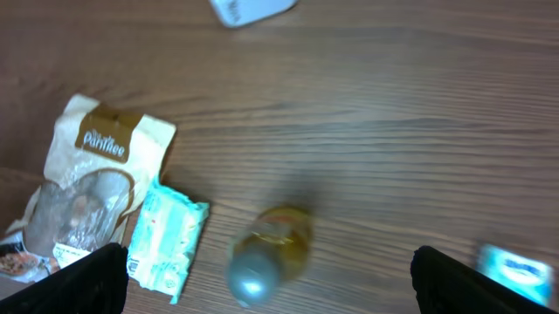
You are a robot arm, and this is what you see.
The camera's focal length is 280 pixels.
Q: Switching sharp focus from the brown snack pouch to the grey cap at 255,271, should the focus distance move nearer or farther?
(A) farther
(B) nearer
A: B
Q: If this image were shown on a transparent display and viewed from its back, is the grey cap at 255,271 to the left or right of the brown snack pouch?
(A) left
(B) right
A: A
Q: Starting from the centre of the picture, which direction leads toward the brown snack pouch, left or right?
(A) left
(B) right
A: A
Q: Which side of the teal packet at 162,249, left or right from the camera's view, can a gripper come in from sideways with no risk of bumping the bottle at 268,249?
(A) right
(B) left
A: B
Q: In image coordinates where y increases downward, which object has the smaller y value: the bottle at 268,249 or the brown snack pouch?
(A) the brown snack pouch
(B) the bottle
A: A
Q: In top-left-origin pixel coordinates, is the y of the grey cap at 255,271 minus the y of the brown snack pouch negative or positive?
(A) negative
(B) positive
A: B
